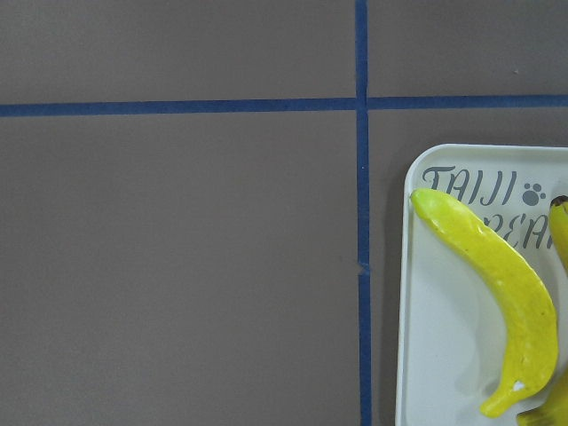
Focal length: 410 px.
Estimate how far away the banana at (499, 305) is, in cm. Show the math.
Real size ≈ 16.4 cm
Opposite edges: (467, 207), (529, 396)
Size in pixels = √((529 − 467)² + (396 − 207)²) = 199 px
Depth = focal length × real size / size in pixels = 410 × 16.4 / 199 = 33.8 cm
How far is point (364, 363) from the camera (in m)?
0.35
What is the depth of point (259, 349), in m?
0.35
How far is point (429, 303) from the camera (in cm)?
34.7
